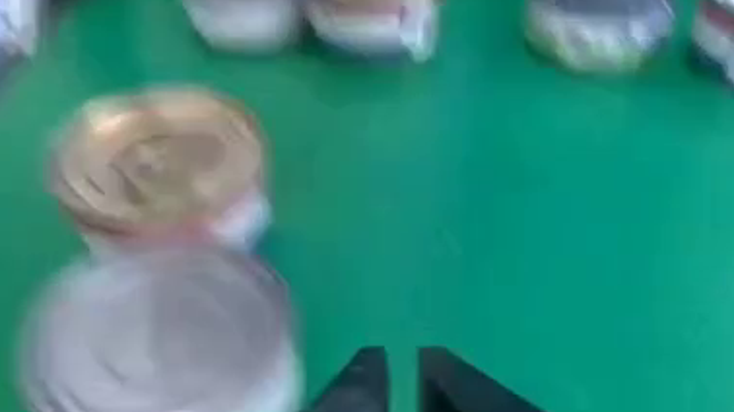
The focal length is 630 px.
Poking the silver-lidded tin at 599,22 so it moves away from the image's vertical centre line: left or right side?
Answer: left
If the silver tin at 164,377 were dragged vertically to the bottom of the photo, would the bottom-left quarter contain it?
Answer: yes
